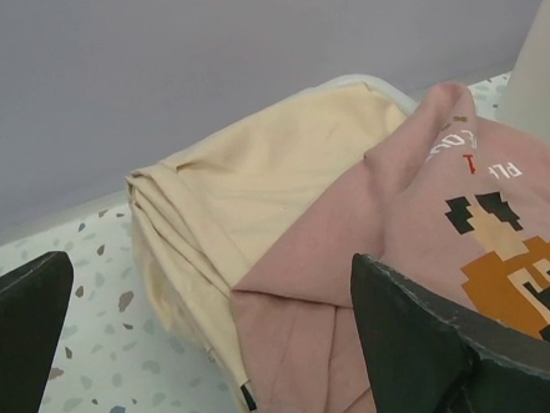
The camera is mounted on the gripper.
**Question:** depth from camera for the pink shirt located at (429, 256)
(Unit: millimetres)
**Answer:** It's about 251 millimetres away.

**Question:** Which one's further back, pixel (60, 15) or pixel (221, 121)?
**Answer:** It would be pixel (221, 121).

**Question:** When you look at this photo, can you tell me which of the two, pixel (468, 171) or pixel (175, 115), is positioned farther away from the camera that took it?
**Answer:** Pixel (175, 115), it's more distant.

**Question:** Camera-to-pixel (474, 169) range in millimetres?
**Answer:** About 309 millimetres.

